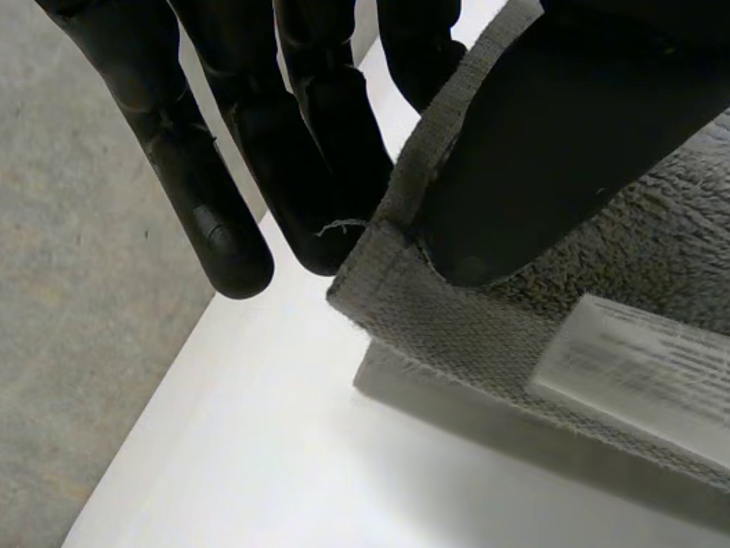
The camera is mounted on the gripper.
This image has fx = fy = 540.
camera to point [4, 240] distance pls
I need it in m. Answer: About 0.547 metres from the camera.
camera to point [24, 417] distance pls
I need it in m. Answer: About 0.561 metres from the camera.
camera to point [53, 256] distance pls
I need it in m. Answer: About 0.568 metres from the camera.
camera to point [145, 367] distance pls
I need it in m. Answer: About 0.615 metres from the camera.
